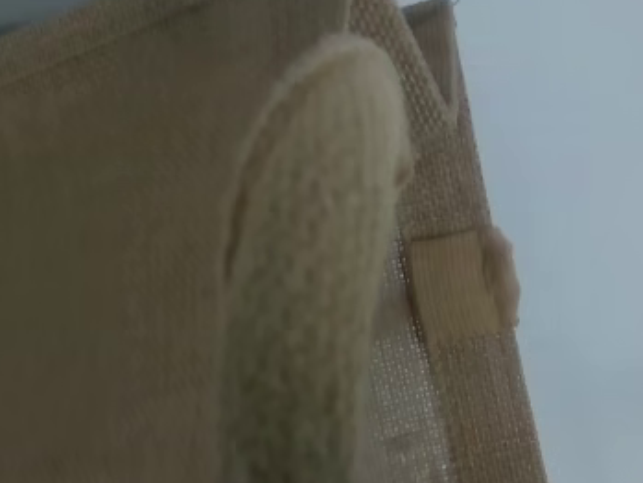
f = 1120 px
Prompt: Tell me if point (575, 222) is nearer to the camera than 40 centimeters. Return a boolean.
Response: false

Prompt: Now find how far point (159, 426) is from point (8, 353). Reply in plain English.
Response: Around 7.2 centimeters.

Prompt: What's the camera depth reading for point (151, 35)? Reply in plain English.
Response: 41.1 centimeters, roughly.

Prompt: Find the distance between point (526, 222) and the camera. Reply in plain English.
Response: 55.9 centimeters or so.

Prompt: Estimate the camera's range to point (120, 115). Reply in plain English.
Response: Close to 41.4 centimeters.

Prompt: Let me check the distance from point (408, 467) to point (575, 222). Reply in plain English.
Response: ~18.1 centimeters

